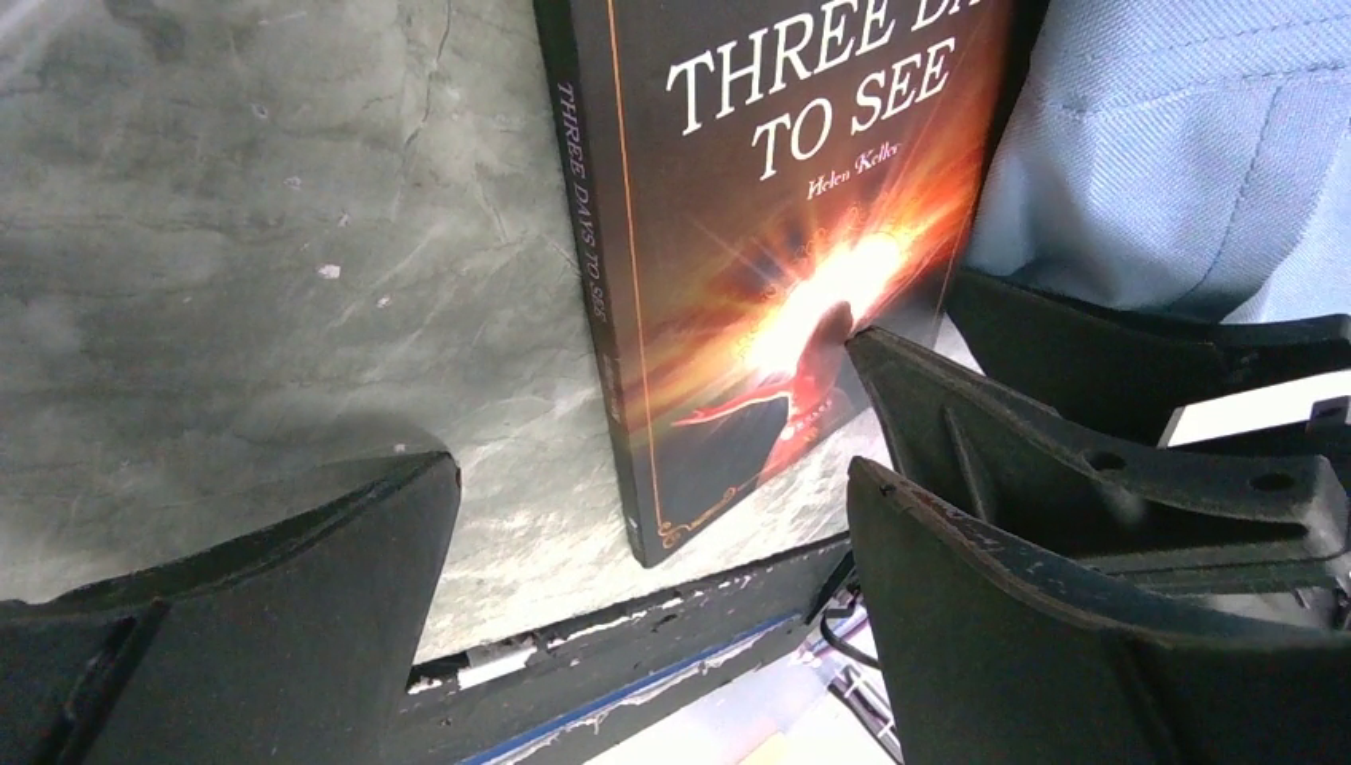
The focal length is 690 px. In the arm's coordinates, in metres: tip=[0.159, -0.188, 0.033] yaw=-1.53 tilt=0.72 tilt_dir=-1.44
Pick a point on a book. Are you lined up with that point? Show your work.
Book: pixel (771, 123)
Spot straight below the gripper: (569, 392)
Gap right in the image ≈ 0.047 m
Gap up in the image ≈ 0.057 m
Image right, in the arm's axes = (cos(yaw), sin(yaw)) = (cos(-1.53), sin(-1.53)) = (0.041, -0.999)
Image up, in the arm's axes = (-sin(yaw), cos(yaw)) = (0.999, 0.041)
Move = gap right × image right + gap up × image up = 0.047 × (0.041, -0.999) + 0.057 × (0.999, 0.041) = (0.059, -0.045) m
Goal = tip + move = (0.159, -0.188) + (0.059, -0.045) = (0.218, -0.233) m
Length of the move = √(0.059² + (-0.045)²) = 0.074 m
Lined up (within 0.02 m)? 0.074 ≥ 0.02, so no
